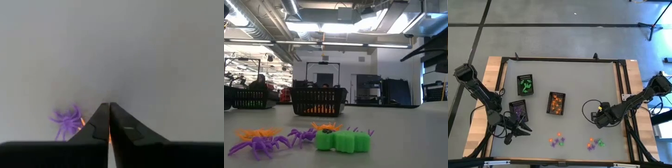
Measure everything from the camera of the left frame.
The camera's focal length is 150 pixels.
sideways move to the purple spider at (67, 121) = left by 3.3 cm
